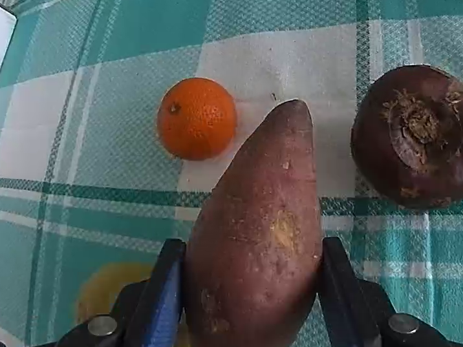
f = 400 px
1. For someone standing across from the camera and looking straight back at it, is the reddish-brown sweet potato to the right or left of the yellow fruit located at (105, 289)?
left
2. To line the reddish-brown sweet potato up horizontally with the dark purple round fruit located at (423, 135) in the image, which way should it slide, left or right?
right
3. To slide the yellow fruit located at (105, 289) away from the centre of the photo, which side of it should I push, right or left?
right
4. From the camera's view, to catch the mandarin located at (197, 119) before it topples sideways into the dark purple round fruit located at (423, 135), put the support on its left or right side?
right
5. Suppose the wrist-camera picture is spun 180 degrees. Of the mandarin located at (197, 119) or the yellow fruit located at (105, 289), which ends up closer to the image's bottom?
the mandarin
